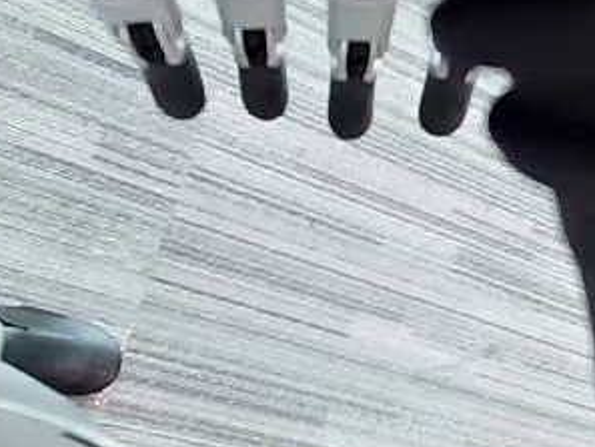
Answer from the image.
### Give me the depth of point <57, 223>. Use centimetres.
56.8 cm.

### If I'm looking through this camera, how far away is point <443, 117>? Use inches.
6.7 in.

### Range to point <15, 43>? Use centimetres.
56.4 cm.

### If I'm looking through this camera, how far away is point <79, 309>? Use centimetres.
57.2 cm.

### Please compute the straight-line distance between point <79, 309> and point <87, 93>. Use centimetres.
19.9 cm.

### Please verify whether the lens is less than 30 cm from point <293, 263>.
No.

